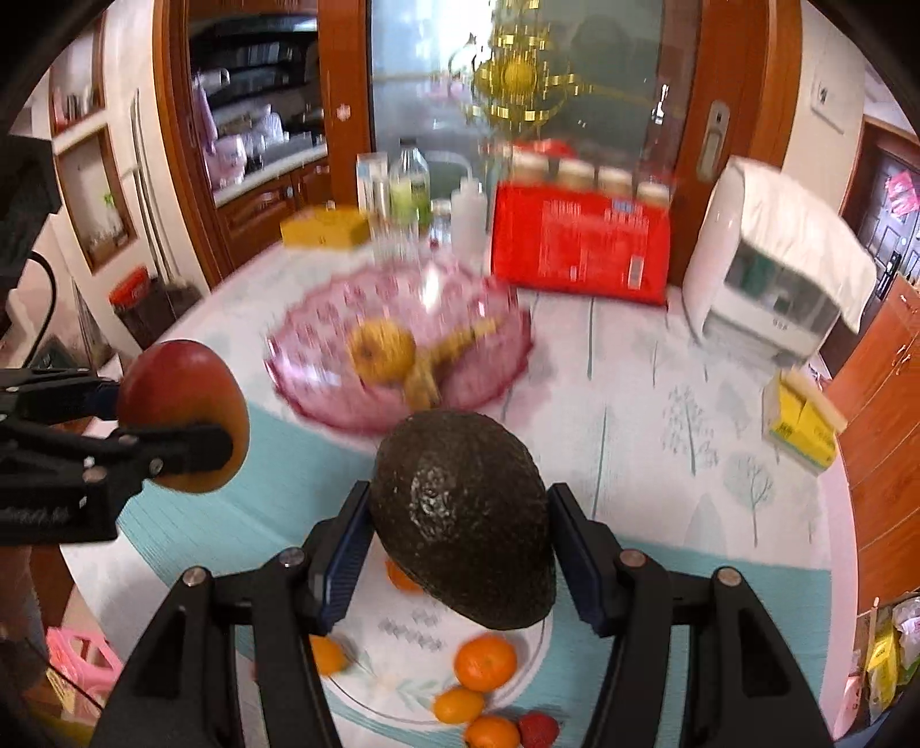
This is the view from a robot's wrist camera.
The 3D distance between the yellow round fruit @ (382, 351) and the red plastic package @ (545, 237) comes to 28.7 cm.
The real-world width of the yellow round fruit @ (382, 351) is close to 6.9 cm.
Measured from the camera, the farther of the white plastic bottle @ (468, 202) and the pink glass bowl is the white plastic bottle.
